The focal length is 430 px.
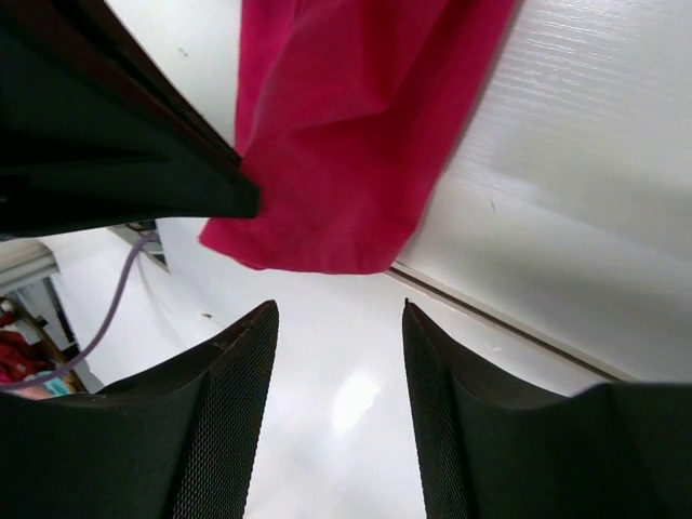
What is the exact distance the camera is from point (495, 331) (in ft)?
0.692

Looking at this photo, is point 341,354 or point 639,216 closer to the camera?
point 639,216

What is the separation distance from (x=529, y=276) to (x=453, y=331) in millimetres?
52

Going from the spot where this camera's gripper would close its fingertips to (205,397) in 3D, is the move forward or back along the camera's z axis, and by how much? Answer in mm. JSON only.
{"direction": "back", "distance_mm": 70}

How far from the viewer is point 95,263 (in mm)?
560

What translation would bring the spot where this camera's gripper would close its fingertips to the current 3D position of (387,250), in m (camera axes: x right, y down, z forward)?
(0.022, -0.022, 0.065)

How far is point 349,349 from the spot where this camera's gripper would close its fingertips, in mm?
147

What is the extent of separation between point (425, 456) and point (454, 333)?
5.14 inches

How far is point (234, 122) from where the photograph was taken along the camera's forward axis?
276 millimetres

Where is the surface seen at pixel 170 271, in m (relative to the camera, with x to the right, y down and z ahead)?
(-0.187, 0.016, 0.427)

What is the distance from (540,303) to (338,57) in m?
0.139

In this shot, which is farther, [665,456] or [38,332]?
[38,332]

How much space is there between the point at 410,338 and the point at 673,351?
4.75 inches

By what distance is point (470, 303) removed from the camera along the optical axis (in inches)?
8.62

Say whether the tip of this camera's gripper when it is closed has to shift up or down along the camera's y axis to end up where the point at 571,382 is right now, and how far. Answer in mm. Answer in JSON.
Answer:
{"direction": "down", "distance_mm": 40}

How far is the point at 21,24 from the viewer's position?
0.090 metres

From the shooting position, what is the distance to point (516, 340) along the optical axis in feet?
0.676

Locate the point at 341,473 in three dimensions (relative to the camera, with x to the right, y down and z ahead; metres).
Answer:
(-0.013, 0.193, 0.376)

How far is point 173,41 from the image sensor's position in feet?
0.916

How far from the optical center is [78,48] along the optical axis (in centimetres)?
10.3

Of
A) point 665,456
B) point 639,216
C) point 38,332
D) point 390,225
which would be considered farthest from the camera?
point 38,332

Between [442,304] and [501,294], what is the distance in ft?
0.103

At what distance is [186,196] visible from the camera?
141 millimetres

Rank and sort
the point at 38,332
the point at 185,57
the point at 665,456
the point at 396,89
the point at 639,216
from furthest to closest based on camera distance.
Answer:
the point at 38,332
the point at 185,57
the point at 396,89
the point at 639,216
the point at 665,456

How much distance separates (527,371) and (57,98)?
0.213 meters

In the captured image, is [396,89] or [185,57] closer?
[396,89]

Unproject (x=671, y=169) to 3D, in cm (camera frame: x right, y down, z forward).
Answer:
(11.0, -3.0, 14.5)
